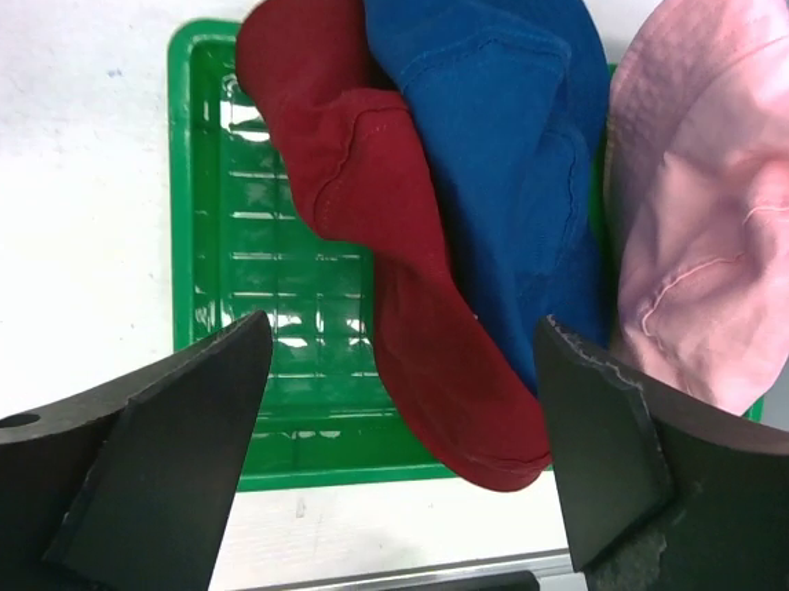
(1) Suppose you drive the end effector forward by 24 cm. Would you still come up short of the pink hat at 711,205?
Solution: no
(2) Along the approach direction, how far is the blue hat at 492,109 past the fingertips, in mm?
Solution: Along the tool axis, the blue hat at 492,109 sits beyond the tool tip by 78 mm.
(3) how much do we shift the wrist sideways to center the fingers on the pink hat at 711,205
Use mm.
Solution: The side-to-side move that centers the gripper on the pink hat at 711,205 is 148 mm to the right.
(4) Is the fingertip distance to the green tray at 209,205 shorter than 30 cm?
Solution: yes
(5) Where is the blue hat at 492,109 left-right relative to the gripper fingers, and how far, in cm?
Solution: Compared with the fingertips, the blue hat at 492,109 sits off to the side by 3.0 cm to the right.
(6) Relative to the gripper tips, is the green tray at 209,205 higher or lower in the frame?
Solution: The green tray at 209,205 is higher in the frame.
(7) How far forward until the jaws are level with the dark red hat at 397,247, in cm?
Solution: Measured along the approach axis, the fingertips are short of the dark red hat at 397,247 by 3.6 cm.
